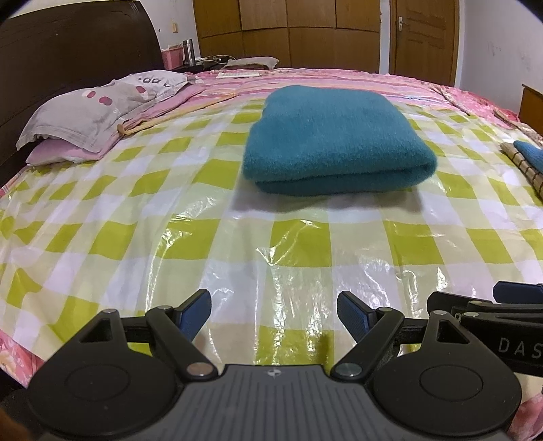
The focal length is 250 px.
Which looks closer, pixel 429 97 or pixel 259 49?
pixel 429 97

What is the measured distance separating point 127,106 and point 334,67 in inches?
80.75

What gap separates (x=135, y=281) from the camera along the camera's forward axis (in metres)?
0.212

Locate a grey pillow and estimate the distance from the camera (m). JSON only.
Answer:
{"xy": [98, 105], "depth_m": 0.450}

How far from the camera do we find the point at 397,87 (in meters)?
0.775

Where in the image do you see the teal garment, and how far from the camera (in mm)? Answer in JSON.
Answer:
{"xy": [334, 135], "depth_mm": 261}

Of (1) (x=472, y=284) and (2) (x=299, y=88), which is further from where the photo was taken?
(2) (x=299, y=88)

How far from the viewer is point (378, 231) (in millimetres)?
236

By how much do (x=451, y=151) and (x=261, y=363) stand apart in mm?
452

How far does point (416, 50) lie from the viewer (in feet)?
6.342

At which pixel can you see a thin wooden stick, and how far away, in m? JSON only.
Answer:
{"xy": [176, 113], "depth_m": 0.617}

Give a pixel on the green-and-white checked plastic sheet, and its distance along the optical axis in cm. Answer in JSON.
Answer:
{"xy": [135, 217], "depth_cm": 27.7}

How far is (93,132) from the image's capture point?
429 millimetres

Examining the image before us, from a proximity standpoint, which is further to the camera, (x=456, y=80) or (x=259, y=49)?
(x=456, y=80)

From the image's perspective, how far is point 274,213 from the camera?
0.873ft

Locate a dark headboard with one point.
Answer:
(68, 44)

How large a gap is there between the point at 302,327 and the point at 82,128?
0.599m

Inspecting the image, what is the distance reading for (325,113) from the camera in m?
0.294

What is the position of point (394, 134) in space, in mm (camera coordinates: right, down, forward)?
(133, -111, 241)

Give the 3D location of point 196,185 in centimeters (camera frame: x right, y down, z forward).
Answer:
(-9.8, -6.3, 30.8)

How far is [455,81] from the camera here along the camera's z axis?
205.5cm

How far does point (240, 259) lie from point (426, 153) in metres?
0.222
